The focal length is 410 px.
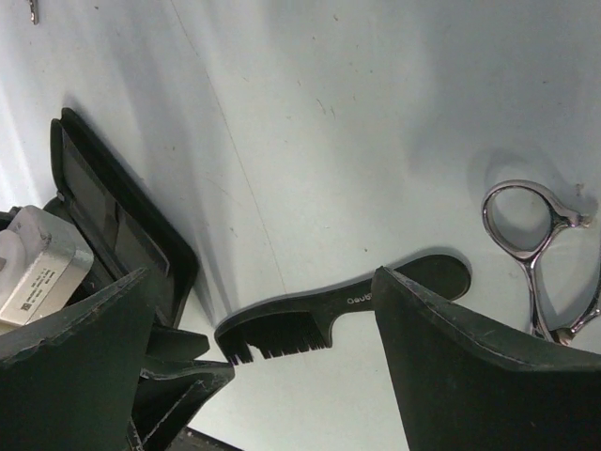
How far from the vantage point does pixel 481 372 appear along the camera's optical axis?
0.078 meters

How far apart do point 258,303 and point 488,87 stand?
181 mm

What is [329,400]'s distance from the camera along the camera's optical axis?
0.812ft

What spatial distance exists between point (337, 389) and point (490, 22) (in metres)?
0.197

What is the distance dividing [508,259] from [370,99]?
3.30 inches

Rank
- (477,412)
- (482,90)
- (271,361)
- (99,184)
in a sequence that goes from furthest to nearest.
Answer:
(99,184), (271,361), (482,90), (477,412)

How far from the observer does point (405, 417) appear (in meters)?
0.118

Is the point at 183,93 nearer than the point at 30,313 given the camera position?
No

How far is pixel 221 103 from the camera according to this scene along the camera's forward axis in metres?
0.233

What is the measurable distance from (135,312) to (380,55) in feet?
0.441

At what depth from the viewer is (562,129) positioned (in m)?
0.136

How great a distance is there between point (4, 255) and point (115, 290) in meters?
0.083

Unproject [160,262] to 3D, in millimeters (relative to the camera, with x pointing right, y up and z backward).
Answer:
(-113, -30, -316)

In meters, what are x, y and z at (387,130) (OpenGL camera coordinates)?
(0.036, 0.040, -0.174)

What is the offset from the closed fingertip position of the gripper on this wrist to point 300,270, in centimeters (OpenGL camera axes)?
(1.3, -0.8, -8.3)

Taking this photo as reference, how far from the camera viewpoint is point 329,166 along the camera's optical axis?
19.8 centimetres

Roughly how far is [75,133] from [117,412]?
1.029ft

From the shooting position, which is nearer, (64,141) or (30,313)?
(30,313)

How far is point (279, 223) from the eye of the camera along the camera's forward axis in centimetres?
23.1

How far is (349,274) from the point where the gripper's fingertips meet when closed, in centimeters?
7.2

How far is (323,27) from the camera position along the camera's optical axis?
0.178 meters

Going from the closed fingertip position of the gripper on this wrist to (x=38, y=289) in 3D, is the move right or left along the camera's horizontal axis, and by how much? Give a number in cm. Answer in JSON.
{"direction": "left", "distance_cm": 9.8}

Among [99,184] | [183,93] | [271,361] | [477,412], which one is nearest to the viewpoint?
[477,412]

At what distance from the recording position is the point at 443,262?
173 mm

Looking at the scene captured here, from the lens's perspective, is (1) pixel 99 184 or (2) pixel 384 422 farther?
(1) pixel 99 184

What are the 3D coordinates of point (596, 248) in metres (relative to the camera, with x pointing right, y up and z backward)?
(0.096, -0.007, -0.139)

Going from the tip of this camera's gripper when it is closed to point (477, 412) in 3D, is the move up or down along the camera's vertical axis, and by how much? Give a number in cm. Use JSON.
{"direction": "down", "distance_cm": 1.7}
